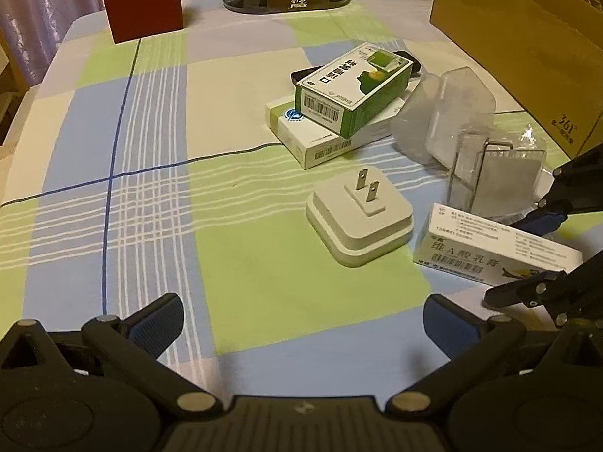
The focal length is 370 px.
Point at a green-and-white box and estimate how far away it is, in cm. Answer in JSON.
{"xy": [349, 90], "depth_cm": 28.5}
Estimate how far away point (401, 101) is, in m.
0.330
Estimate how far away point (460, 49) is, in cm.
46.5
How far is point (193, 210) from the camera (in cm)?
27.1
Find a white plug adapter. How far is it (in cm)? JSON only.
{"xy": [357, 212], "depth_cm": 23.9}
